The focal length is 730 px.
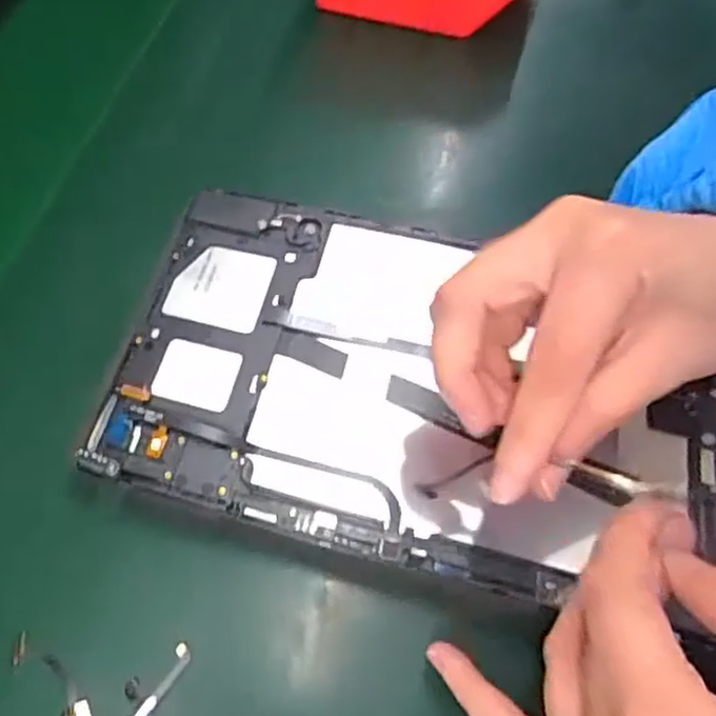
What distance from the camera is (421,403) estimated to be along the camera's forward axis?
0.304 meters

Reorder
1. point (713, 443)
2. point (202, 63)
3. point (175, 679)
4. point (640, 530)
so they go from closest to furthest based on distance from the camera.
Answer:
point (640, 530), point (175, 679), point (713, 443), point (202, 63)

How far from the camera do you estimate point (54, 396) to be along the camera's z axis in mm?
330

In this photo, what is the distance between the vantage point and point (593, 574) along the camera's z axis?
215 millimetres

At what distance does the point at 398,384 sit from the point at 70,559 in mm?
151

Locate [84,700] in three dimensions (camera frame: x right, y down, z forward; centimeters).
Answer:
(-9.9, 12.2, 25.6)

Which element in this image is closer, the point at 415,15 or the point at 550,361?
the point at 550,361

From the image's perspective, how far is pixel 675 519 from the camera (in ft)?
0.814

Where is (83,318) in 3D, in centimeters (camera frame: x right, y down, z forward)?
(-14.0, -2.0, 35.4)

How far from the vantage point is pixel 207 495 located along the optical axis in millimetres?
274

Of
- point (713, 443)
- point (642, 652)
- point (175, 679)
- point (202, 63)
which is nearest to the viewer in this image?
point (642, 652)

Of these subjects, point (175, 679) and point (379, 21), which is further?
point (379, 21)

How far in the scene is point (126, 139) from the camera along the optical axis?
0.418m

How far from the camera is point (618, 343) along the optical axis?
0.771ft

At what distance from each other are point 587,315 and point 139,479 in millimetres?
169

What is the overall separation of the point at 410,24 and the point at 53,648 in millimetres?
402

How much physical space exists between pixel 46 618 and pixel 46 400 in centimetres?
10.3

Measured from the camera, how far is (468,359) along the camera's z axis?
0.238 metres

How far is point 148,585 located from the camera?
282mm

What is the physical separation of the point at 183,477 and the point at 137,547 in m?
0.040

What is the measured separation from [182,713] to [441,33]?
403mm

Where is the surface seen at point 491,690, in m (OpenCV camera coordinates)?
(0.039, 0.105, 0.250)

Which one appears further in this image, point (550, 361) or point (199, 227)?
point (199, 227)
